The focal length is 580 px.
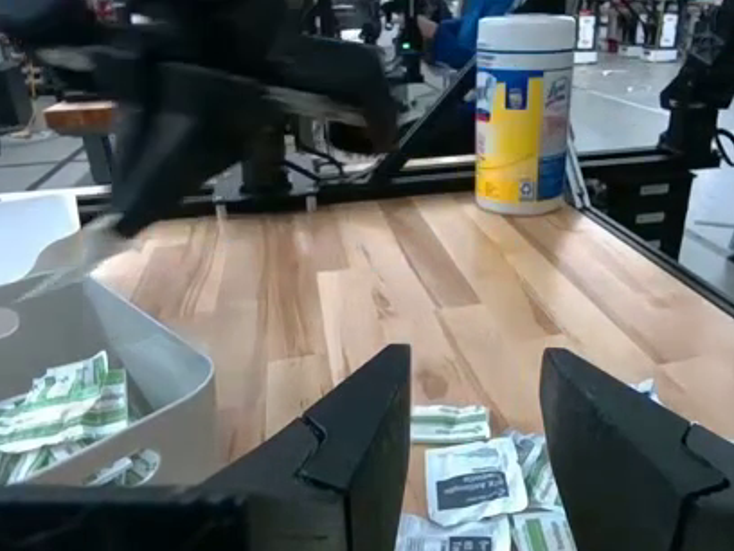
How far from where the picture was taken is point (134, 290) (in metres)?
0.545

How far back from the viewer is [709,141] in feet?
2.547

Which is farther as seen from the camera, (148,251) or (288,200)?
(288,200)

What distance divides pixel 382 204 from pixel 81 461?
20.20 inches

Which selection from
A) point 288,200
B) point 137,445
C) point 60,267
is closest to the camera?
point 137,445

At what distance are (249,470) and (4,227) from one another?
571 millimetres

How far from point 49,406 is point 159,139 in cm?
16.2

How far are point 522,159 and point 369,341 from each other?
295 mm

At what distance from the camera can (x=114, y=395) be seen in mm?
334

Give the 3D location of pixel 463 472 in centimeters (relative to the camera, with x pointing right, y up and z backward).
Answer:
(5.0, -10.1, -29.5)

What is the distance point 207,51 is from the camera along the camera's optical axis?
0.258 meters

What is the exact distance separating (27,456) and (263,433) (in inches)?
4.48

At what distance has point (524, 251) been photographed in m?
0.543

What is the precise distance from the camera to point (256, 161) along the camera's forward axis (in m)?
0.717

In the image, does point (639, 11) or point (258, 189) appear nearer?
point (258, 189)

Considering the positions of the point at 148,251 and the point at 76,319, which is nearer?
the point at 76,319

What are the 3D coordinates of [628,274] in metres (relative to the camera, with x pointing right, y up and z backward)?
(0.225, 0.001, -0.479)

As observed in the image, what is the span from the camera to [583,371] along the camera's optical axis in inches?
3.57

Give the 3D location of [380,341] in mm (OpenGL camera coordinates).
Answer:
(11, -48, -424)

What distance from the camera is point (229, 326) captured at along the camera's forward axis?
46.7 cm

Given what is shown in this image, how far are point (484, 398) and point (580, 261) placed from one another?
0.218 metres

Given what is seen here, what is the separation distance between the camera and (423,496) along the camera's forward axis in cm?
28.7

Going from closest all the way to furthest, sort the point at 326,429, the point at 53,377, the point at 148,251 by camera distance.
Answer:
the point at 326,429, the point at 53,377, the point at 148,251
